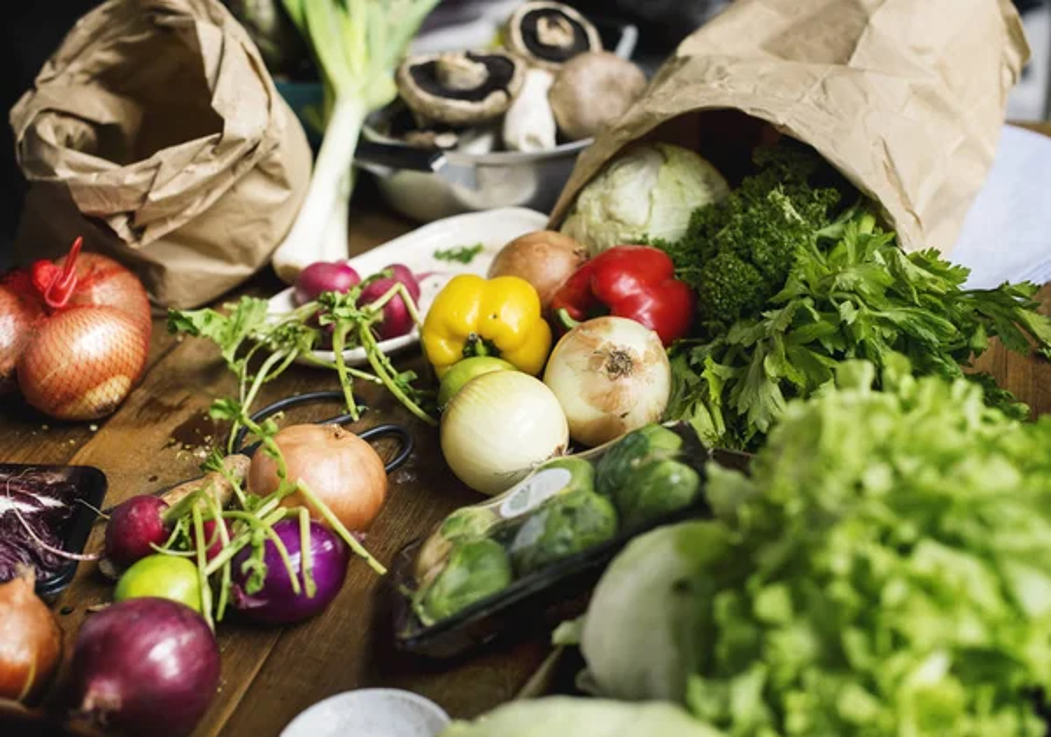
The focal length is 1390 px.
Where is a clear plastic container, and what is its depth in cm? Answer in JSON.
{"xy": [547, 538], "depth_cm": 69.8}
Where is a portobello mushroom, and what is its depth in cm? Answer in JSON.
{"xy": [459, 86], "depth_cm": 111.2}
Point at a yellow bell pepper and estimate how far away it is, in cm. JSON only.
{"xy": [487, 324], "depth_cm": 89.3}
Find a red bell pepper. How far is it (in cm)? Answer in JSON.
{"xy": [629, 291], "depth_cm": 90.4}
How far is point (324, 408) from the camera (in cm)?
92.5
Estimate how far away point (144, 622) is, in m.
0.69
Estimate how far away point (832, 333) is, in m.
0.82
